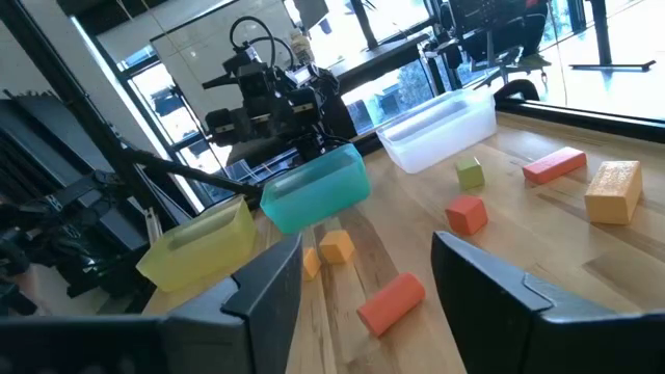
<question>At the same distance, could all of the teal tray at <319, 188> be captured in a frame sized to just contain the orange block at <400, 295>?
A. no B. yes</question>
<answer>A</answer>
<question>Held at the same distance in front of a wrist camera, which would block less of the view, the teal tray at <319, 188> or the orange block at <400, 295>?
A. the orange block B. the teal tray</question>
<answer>A</answer>
